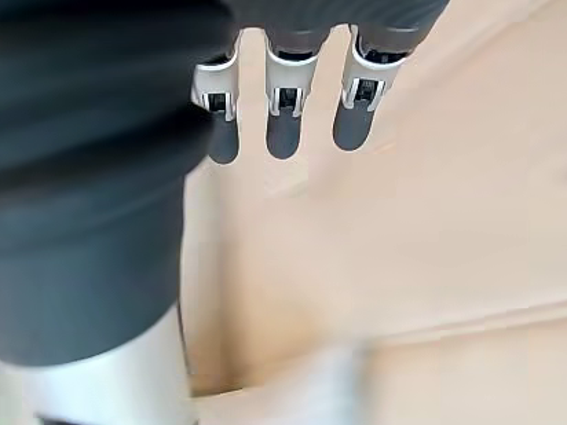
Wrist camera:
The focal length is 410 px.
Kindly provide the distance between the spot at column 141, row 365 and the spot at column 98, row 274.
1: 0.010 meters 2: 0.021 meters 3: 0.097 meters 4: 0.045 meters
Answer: 2
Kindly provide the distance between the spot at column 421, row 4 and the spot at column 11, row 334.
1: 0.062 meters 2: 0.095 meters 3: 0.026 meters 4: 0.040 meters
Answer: 2
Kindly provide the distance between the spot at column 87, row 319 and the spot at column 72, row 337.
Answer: 0.004 meters
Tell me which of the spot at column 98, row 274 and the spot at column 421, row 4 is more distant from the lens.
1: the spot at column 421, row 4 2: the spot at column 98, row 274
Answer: 1
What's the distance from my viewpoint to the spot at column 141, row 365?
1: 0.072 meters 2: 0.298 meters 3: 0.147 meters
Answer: 1
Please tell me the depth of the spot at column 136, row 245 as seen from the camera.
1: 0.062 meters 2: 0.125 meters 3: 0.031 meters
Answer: 1
